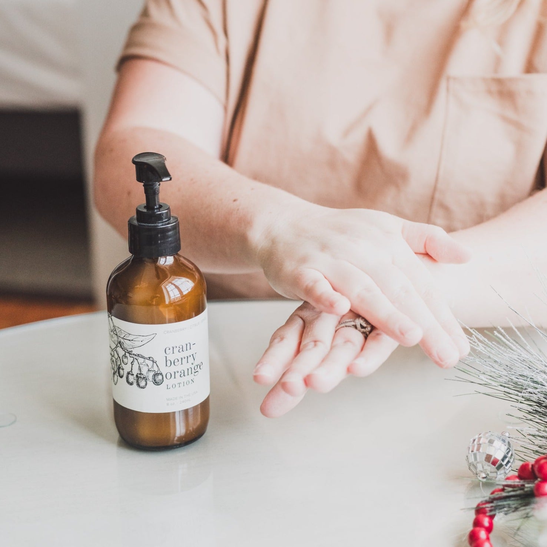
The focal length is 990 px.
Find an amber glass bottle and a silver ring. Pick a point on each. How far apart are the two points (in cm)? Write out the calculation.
Amber glass bottle: pixel (157, 327), depth ≈ 57.5 cm
Silver ring: pixel (358, 325), depth ≈ 62.8 cm
Difference across the image ≈ 12.2 cm
Depth difference = 62.8 - 57.5 = 5.3 cm
Distance = √(difference across the image² + depth difference²) = √(12.2² + 5.3²) = 13.3 cm
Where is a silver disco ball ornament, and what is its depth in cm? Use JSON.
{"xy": [490, 456], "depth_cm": 57.6}
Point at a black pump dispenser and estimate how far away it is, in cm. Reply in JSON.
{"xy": [153, 212], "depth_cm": 57.4}
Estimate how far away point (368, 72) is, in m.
0.860
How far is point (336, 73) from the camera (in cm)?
86.3
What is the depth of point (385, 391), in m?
0.689
